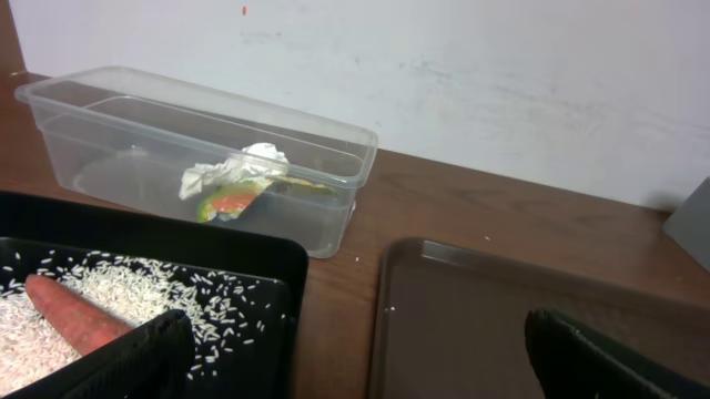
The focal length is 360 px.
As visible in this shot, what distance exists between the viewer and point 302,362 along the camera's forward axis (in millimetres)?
260

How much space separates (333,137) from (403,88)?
21.3cm

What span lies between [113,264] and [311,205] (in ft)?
0.554

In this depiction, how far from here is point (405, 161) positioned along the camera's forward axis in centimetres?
59.7

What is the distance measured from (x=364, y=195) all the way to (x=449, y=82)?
0.237m

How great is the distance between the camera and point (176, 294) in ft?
0.927

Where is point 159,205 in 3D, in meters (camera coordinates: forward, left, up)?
(0.355, 0.198, -0.005)

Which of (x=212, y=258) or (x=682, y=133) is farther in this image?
(x=682, y=133)

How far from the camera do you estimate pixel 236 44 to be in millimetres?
547

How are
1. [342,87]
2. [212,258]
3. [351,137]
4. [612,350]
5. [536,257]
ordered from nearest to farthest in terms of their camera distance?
1. [612,350]
2. [212,258]
3. [351,137]
4. [536,257]
5. [342,87]

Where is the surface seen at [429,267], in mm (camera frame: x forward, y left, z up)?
(379, -75, -71)

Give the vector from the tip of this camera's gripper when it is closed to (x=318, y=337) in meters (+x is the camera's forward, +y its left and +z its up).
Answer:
(0.187, 0.030, -0.074)

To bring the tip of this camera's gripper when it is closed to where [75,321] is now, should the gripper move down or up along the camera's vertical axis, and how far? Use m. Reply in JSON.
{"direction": "down", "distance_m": 0.042}

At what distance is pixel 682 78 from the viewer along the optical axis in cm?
53.8

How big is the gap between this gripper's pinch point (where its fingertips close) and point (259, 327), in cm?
20.4

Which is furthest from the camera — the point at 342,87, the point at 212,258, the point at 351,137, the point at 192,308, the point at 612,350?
the point at 342,87

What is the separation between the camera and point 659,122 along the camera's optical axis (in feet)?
1.878

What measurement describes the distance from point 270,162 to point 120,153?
145 millimetres

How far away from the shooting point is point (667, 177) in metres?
0.620

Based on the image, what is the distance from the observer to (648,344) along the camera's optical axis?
1.146 feet

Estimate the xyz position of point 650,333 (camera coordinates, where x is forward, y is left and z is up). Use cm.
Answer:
(36.4, -29.8, -13.6)

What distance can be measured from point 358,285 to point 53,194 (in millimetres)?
315

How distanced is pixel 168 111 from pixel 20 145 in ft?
0.549

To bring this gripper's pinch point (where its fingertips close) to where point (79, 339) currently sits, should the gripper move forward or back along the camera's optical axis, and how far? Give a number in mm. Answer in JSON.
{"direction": "forward", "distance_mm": 120}

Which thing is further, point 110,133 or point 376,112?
point 376,112

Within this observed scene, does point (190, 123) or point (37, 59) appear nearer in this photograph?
point (190, 123)

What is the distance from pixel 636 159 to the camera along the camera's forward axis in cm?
60.5
